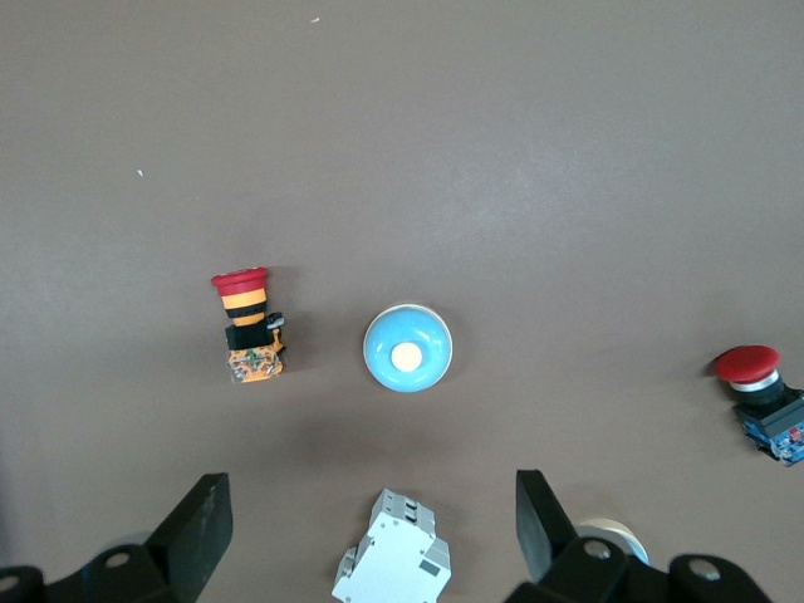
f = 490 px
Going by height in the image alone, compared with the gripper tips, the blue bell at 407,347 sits higher.
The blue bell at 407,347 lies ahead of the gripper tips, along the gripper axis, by 16 centimeters.
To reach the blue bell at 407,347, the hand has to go right.
